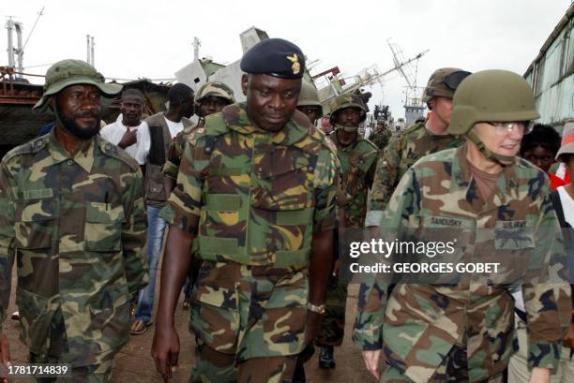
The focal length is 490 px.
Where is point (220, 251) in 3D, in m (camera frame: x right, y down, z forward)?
(-0.31, 0.28, 2.30)

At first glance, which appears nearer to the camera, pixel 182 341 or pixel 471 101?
pixel 471 101

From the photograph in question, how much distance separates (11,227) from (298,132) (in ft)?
5.04

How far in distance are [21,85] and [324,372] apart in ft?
49.6

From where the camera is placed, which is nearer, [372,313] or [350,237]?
[372,313]

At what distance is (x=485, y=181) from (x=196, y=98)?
3.24 meters

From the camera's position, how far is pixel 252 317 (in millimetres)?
2312

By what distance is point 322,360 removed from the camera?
170 inches

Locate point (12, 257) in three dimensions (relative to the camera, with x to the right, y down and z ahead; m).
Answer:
(-1.43, 0.35, 2.55)

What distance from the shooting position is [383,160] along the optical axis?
162 inches

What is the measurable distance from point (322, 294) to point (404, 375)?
606mm

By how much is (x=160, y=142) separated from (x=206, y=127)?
2.77 meters

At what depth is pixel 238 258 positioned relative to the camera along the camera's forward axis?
7.50 ft

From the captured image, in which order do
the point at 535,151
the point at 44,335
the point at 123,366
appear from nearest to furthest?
1. the point at 44,335
2. the point at 535,151
3. the point at 123,366

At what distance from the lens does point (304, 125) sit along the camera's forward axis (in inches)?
98.7

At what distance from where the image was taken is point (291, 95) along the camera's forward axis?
91.0 inches

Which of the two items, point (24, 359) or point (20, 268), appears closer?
point (20, 268)

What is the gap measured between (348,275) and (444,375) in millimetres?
1013

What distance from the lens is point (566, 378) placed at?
263cm

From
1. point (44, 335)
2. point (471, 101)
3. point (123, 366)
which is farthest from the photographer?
point (123, 366)

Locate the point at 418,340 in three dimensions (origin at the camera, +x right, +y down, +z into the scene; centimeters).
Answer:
(56, 63, 207)

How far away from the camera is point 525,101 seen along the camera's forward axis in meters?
2.03

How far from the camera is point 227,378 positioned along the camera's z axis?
2350 mm
